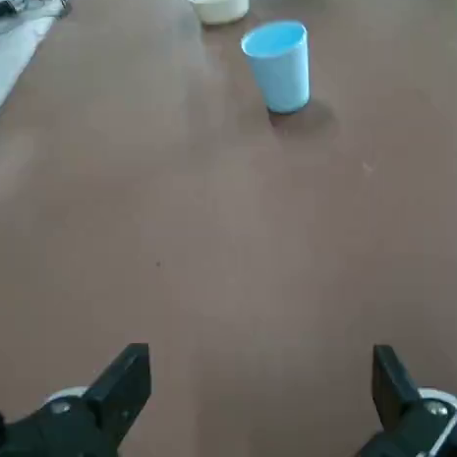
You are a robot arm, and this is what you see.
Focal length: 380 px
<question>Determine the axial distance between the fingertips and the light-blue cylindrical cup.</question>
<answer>31.0 centimetres</answer>
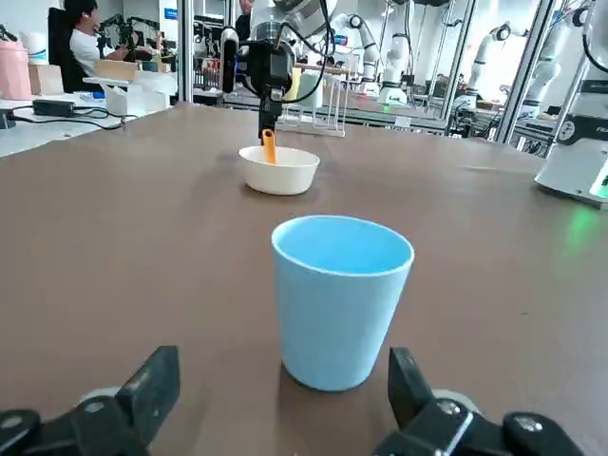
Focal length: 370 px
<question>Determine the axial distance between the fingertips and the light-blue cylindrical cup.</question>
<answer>2.4 centimetres</answer>
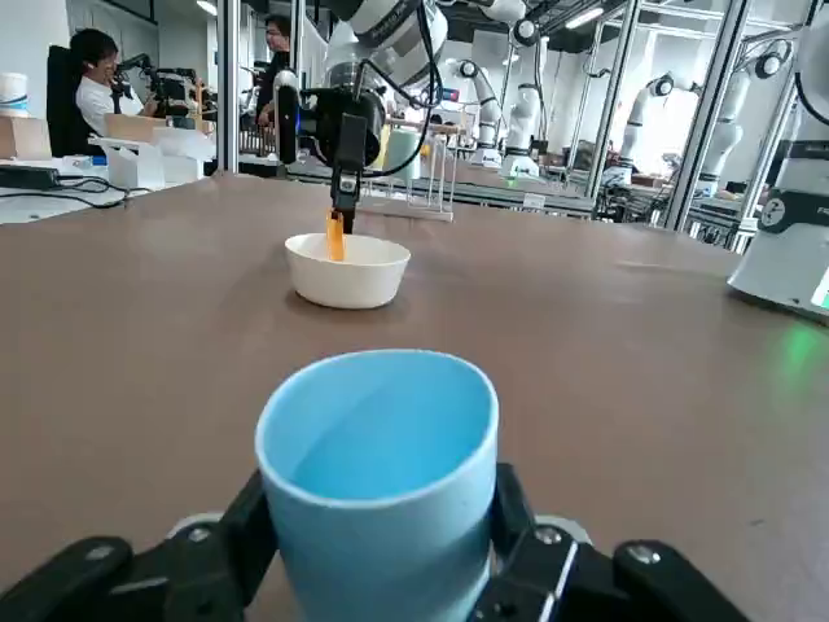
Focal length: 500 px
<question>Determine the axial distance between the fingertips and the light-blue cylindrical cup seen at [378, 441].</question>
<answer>0.6 centimetres</answer>
